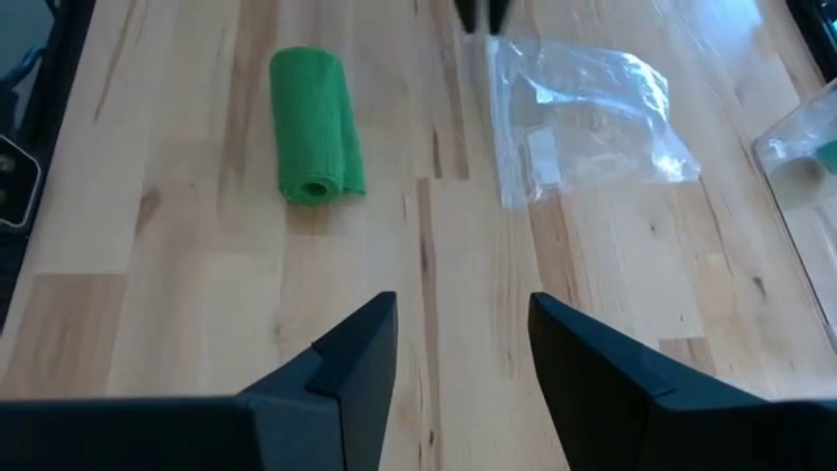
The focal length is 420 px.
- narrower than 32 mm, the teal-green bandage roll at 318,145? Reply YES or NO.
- NO
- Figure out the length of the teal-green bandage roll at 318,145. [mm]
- Somewhere around 106 mm.
